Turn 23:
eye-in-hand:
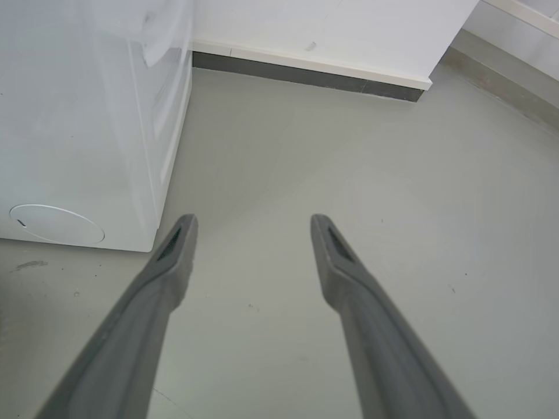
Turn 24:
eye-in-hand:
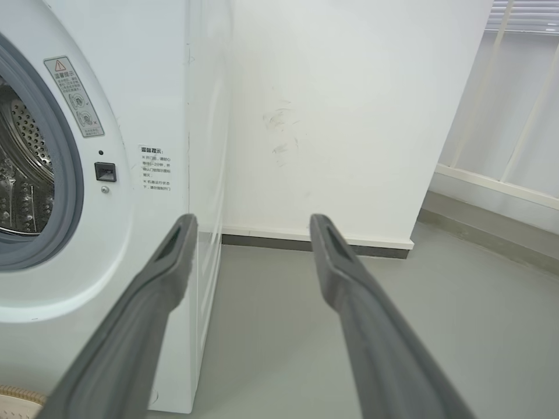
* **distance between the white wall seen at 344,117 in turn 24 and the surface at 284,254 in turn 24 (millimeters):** 513
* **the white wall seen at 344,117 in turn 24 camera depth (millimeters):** 896
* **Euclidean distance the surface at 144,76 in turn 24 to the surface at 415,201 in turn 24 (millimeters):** 977
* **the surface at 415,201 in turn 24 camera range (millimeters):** 1029
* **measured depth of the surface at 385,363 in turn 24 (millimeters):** 66
